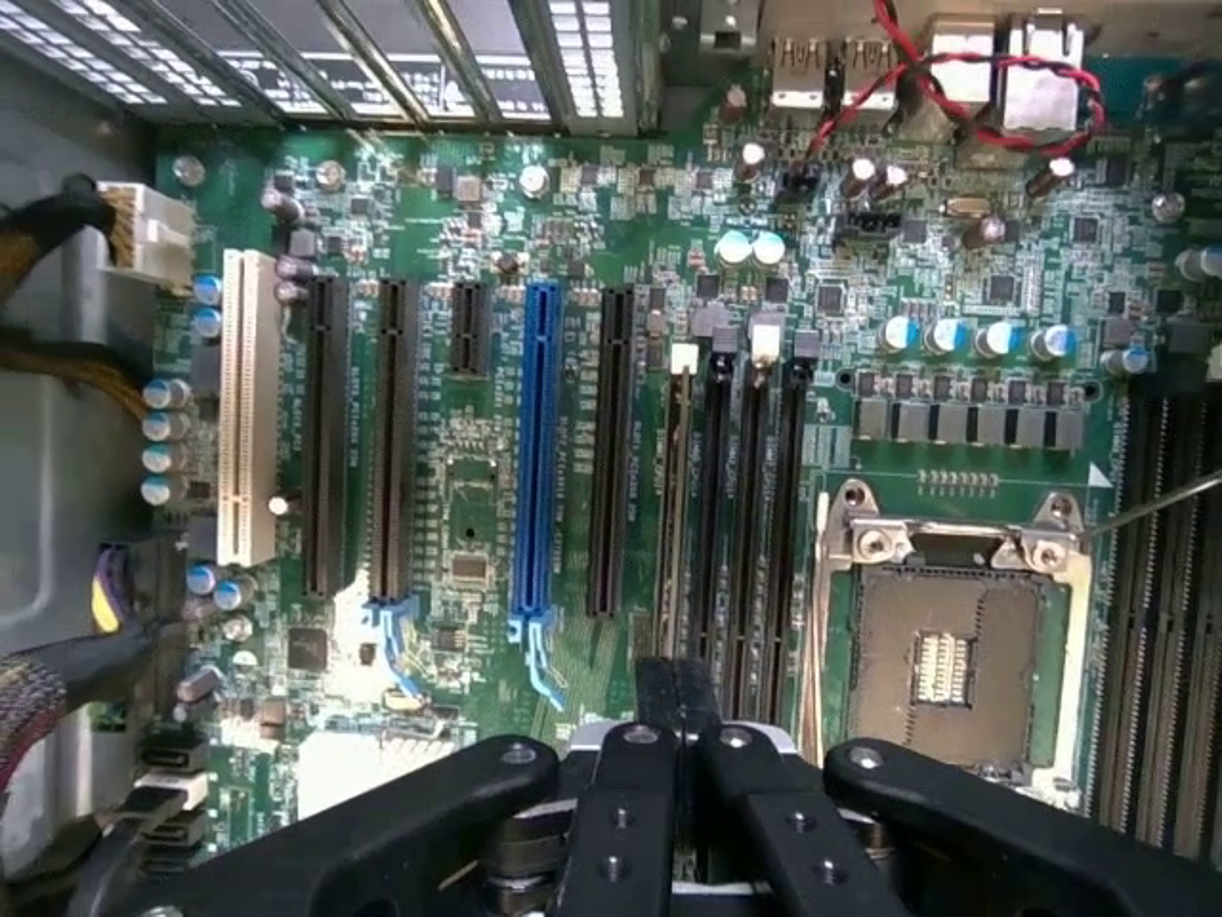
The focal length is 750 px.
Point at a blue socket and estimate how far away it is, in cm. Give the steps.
Pixel: (537, 461)
Edge pixels: (529, 620), (544, 282)
Size in pixels = sqrt((544 - 529)^2 + (620 - 282)^2) = 338 px
Real size ≈ 9.1 cm
Depth = focal length * real size / size in pixels = 750 * 9.1 / 338 = 20.2 cm
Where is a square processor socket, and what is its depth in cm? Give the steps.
Pixel: (949, 660)
Edge pixels: (855, 658), (1031, 675)
Size in pixels = sqrt((1031 - 855)^2 + (675 - 658)^2) = 177 px
Real size ≈ 4.9 cm
Depth = focal length * real size / size in pixels = 750 * 4.9 / 177 = 20.8 cm
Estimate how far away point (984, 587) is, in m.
0.206
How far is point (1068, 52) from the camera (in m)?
0.170
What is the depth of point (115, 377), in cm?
20.5
